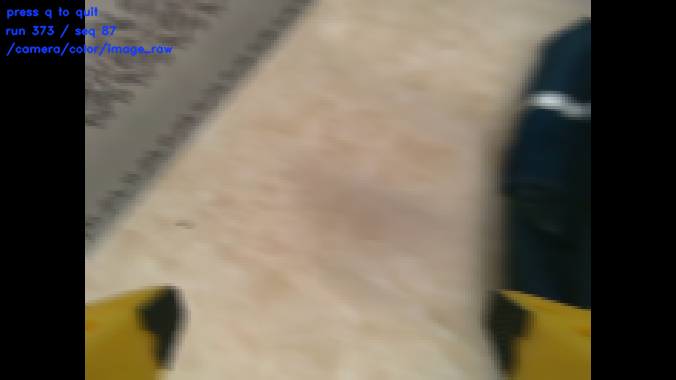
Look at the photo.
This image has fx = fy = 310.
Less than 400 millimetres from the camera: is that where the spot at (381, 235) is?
yes
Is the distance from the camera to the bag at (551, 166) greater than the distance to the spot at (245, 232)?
no
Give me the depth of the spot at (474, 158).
285 millimetres
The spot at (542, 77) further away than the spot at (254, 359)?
yes
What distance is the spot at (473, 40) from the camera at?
352 millimetres
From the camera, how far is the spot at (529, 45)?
341 millimetres
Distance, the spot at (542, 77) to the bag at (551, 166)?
95 millimetres
